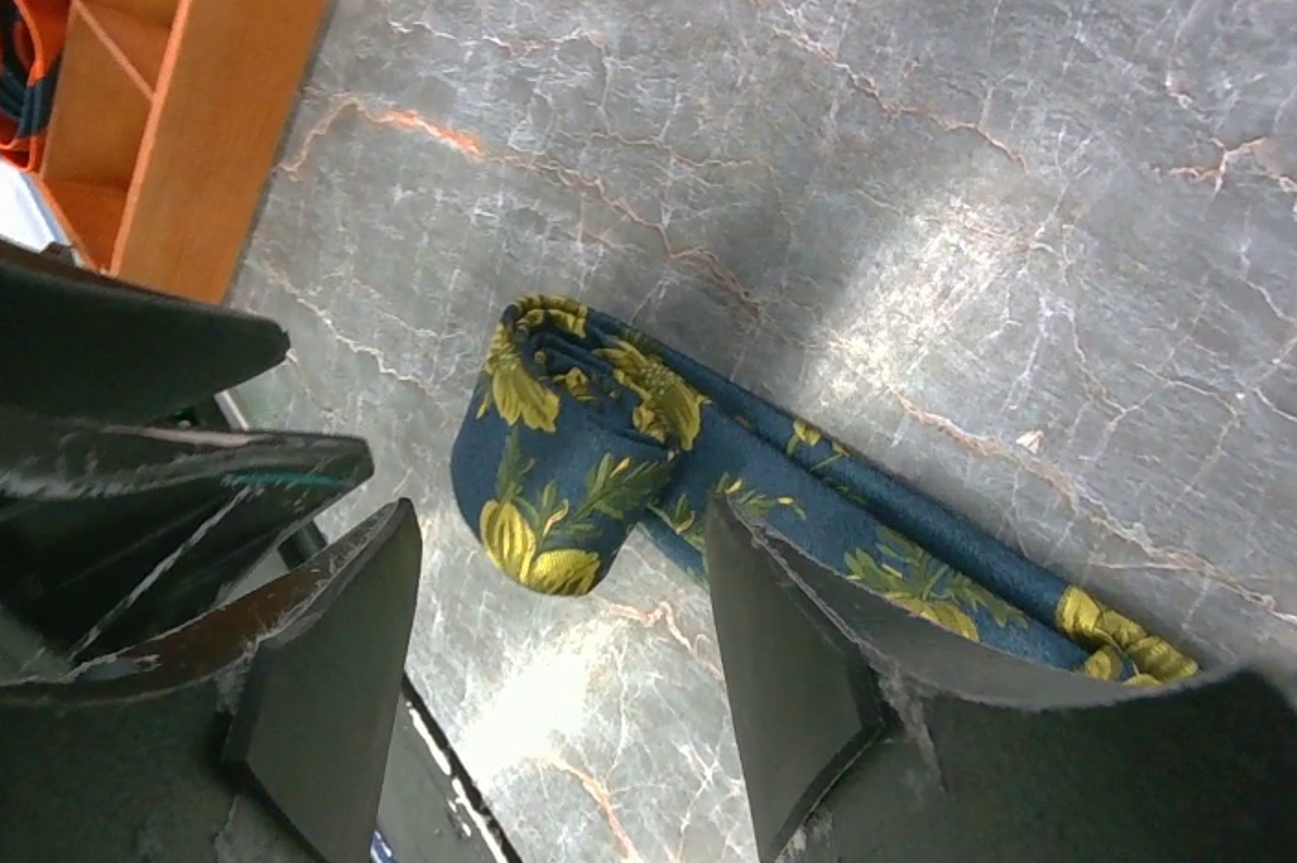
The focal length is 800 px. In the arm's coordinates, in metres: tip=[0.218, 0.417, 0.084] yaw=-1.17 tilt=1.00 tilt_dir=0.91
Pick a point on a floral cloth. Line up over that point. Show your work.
Floral cloth: pixel (609, 434)
Going straight down, the gripper lands at: (718, 483)
Gap right in the image ≈ -0.008 m
Gap up in the image ≈ 0.013 m
Image right, in the arm's axes = (cos(yaw), sin(yaw)) = (cos(-1.17), sin(-1.17)) = (0.390, -0.921)
Image up, in the arm's axes = (-sin(yaw), cos(yaw)) = (0.921, 0.390)
Move = gap right · image right + gap up · image up = -0.008 · (0.390, -0.921) + 0.013 · (0.921, 0.390) = (0.009, 0.012) m
New position = tip + move = (0.218, 0.417) + (0.009, 0.012) = (0.227, 0.429) m
Distance to move = √(0.009² + 0.012²) = 0.015 m
Lined up before moving (within 0.02 m)? 0.015 < 0.02, so yes
